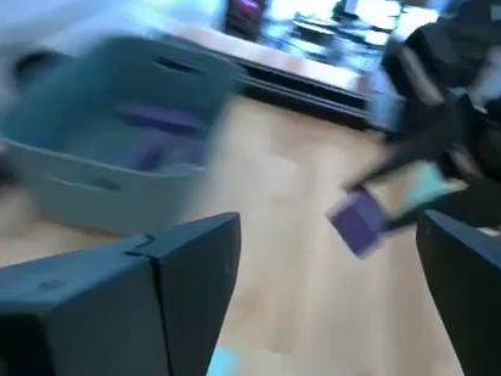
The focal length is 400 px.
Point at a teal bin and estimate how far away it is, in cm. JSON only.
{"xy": [67, 134], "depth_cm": 34.1}
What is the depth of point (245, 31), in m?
2.447
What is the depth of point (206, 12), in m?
3.133
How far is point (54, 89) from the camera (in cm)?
31.4
